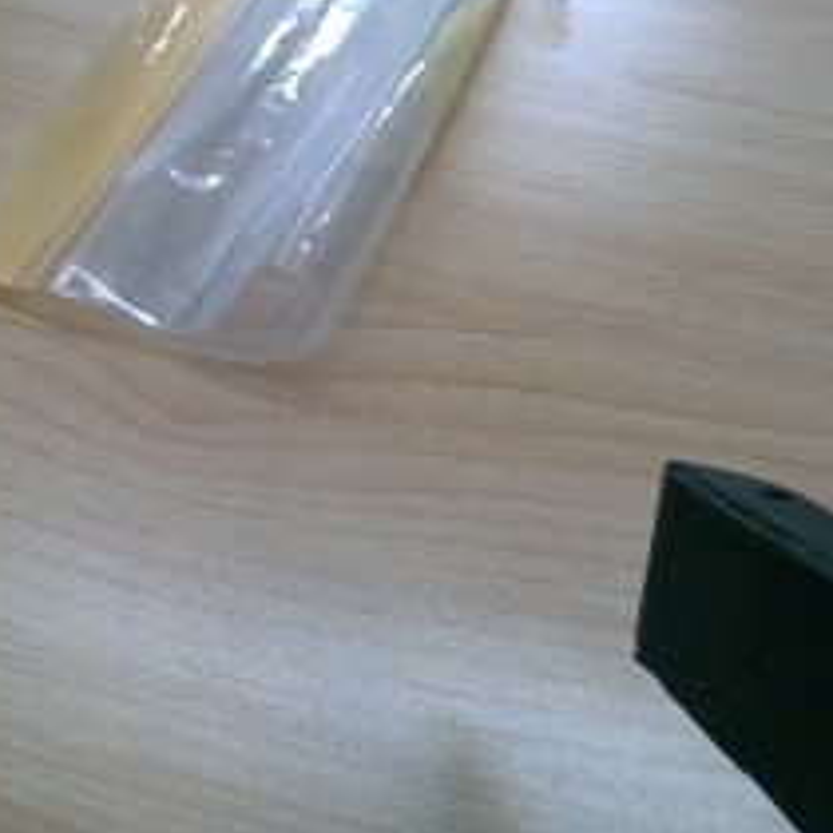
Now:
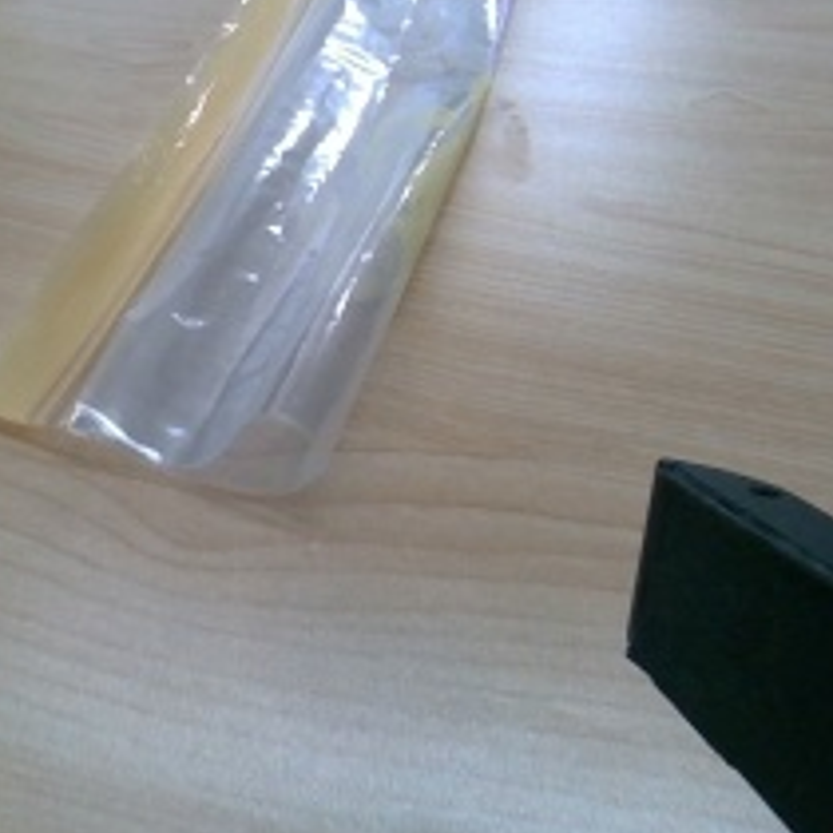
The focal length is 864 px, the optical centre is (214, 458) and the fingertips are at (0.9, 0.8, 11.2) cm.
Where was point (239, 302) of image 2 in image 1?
[245, 164]
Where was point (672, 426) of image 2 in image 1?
[713, 308]
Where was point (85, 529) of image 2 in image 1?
[73, 399]
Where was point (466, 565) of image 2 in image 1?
[484, 446]
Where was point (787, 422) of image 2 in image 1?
out of view
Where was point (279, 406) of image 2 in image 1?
[284, 274]
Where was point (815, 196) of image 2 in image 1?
out of view
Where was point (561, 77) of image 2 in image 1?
out of view
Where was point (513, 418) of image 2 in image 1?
[540, 295]
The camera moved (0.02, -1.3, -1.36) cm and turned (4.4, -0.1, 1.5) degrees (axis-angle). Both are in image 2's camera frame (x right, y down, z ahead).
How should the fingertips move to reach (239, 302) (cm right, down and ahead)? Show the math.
Same point in image 1: (245, 164)
Lens distortion: small
Corrected for the turn = (245, 164) rotated by (-4.4, 0.1, -1.5) degrees = (239, 236)
Parallax in y = 236 - 302 = -66 px
Pixels from centre = 236 - 458 = -222 px
Depth = (focal length × move down - pixels from centre × move ahead) / parallax = (864 × (-1.3) - (-222) × (-1.36)) / (-66) = (-1123.2 - 301.92) / (-66) = -1425.12 / (-66) = 21.6 cm
Right of the camera = (x - centre x) × depth / focal length = (239 - 214) × 21.6 / 864 = 0.6 cm
Down from the camera = (y - centre y) × depth / focal length = (302 - 458) × 21.6 / 864 = -3.9 cm
From the fingertips = (right, down, depth) - fingertips = (0.6, -3.9, 21.6) - (0.9, 0.8, 11.2) = (-0.3, -4.7, 10.4) cm
If I closed now, would that point be between the fingertips? no
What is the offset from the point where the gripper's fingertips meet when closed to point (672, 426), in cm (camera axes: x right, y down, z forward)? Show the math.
Same point in image 1: (713, 308)
Lens distortion: small
Corrected for the turn = (713, 308) rotated by (-4.4, 0.1, -1.5) degrees = (706, 363)
Parallax in y = 363 - 426 = -63 px
Pixels from centre = 363 - 458 = -95 px
Depth = (focal length × move down - pixels from centre × move ahead) / parallax = (864 × (-1.3) - (-95) × (-1.36)) / (-63) = (-1123.2 - 129.2) / (-63) = -1252.4 / (-63) = 19.9 cm
Right of the camera = (x - centre x) × depth / focal length = (672 - 214) × 19.9 / 864 = 10.5 cm
Down from the camera = (y - centre y) × depth / focal length = (426 - 458) × 19.9 / 864 = -0.7 cm
From the fingertips = (right, down, depth) - fingertips = (10.5, -0.7, 19.9) - (0.9, 0.8, 11.2) = (9.6, -1.5, 8.7) cm
If I closed now, would that point be between the fingertips? no
